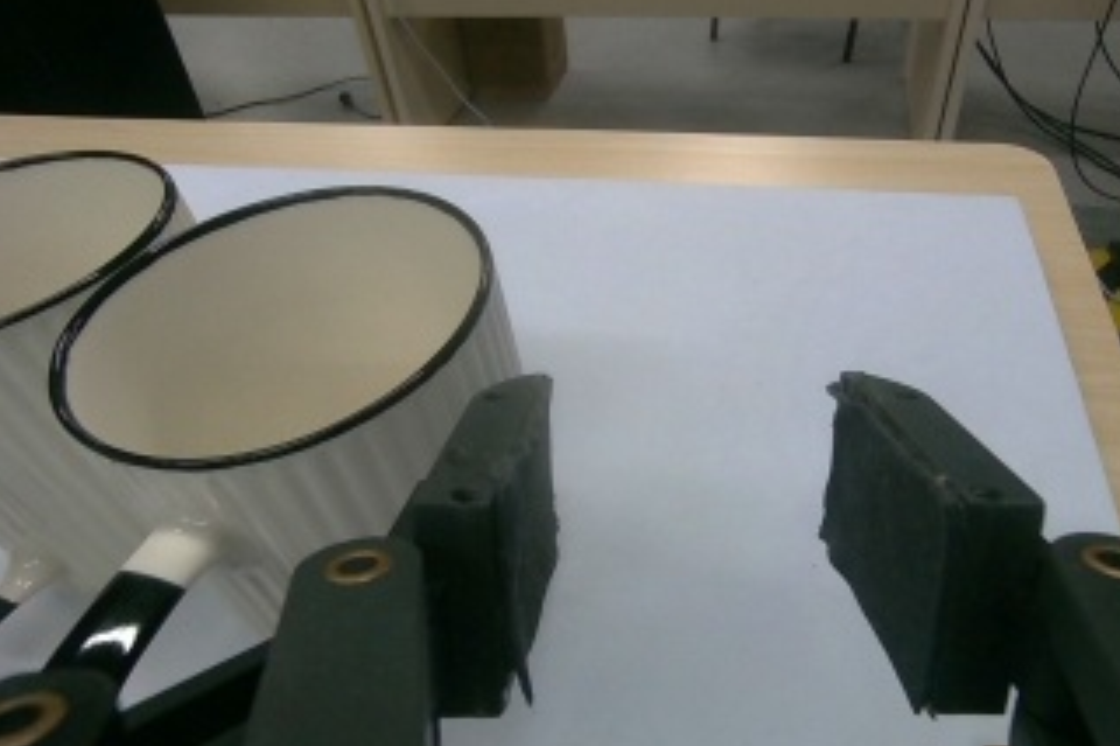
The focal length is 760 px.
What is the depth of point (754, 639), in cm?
19.6
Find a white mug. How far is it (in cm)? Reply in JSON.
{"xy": [5, 236], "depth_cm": 21.0}
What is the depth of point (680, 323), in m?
0.288
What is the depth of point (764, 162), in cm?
41.0
